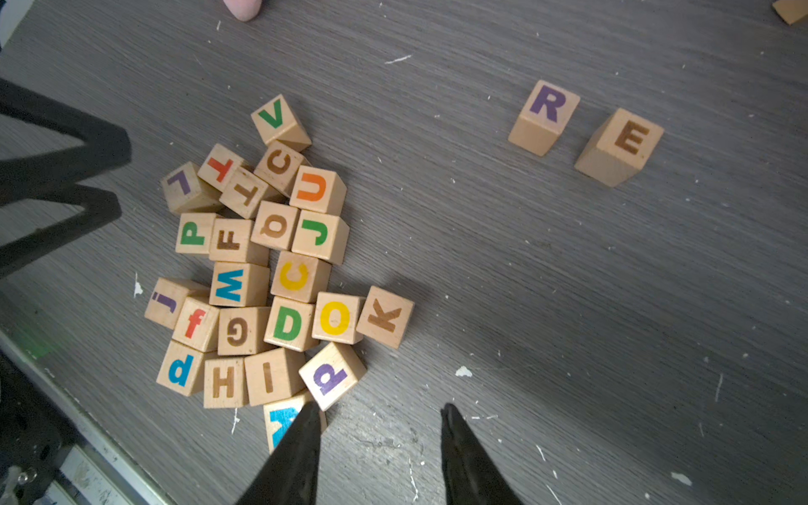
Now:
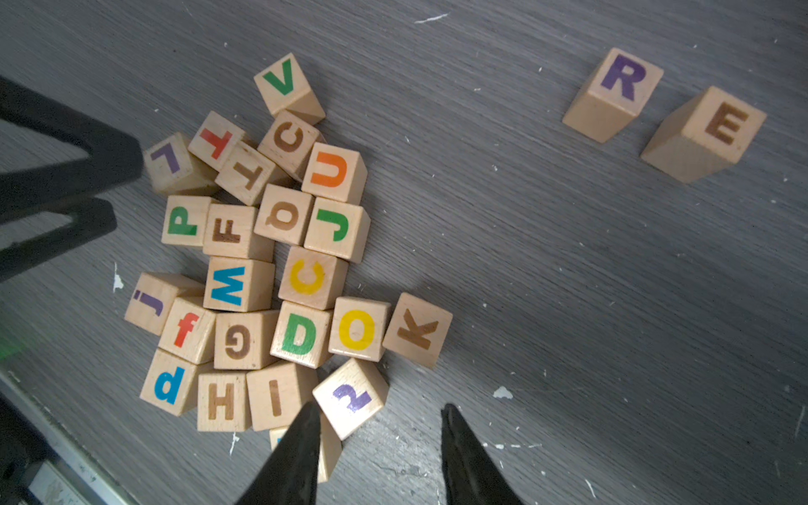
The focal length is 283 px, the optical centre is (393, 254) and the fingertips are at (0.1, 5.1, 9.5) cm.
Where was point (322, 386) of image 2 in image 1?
[306, 366]
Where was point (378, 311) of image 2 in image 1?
[352, 302]
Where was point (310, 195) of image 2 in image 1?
[296, 209]
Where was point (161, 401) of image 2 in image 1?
[174, 384]
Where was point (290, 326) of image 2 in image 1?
[280, 317]
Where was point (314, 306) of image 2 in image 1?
[300, 299]
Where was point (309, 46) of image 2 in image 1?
[298, 86]
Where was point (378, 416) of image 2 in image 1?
[358, 395]
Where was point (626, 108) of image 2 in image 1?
[551, 128]
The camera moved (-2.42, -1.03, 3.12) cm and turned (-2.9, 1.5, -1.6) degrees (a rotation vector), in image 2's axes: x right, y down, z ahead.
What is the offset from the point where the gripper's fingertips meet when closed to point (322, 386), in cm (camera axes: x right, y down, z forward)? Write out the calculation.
Same point in image 1: (306, 366)
Lens distortion: small
Without the rotation = (306, 366) rotated by (2.9, -1.5, 1.6) degrees = (297, 348)
Parallax in y = 348 − 386 = -38 px
Pixels from centre = 348 − 254 = 94 px
Depth = (focal length × move down − pixels from centre × move ahead) / parallax = (283 × (-1.03) − 94 × 3.12) / (-38) = (-291.49 − 293.28) / (-38) = -584.77 / (-38) = 15.4 cm
Right of the camera ≈ -3.9 cm
Down from the camera ≈ 6.7 cm
From the fingertips = (right, down, depth) − fingertips = (-3.9, 6.7, 15.4) − (0.1, 5.1, 9.5) = (-4.0, 1.6, 5.9) cm
Between the fingers? no
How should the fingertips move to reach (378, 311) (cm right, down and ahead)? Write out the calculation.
Same point in image 1: (352, 302)
Lens distortion: small
Without the rotation = (352, 302) rotated by (2.9, -1.5, 1.6) degrees = (344, 286)
Parallax in x = 344 − 378 = -34 px
Pixels from centre = 344 − 393 = -49 px
Depth = (focal length × move right − pixels from centre × move ahead) / parallax = (283 × (-2.42) − (-49) × 3.12) / (-34) = (-684.86 − (-152.88)) / (-34) = -531.98 / (-34) = 15.6 cm
Right of the camera = (x − centre x) × depth / focal length = (378 − 393) × 15.6 / 283 = -0.8 cm
Down from the camera = (y − centre y) × depth / focal length = (311 − 254) × 15.6 / 283 = 3.1 cm
From the fingertips = (right, down, depth) − fingertips = (-0.8, 3.1, 15.6) − (0.1, 5.1, 9.5) = (-0.9, -2.0, 6.1) cm
Between the fingers? no
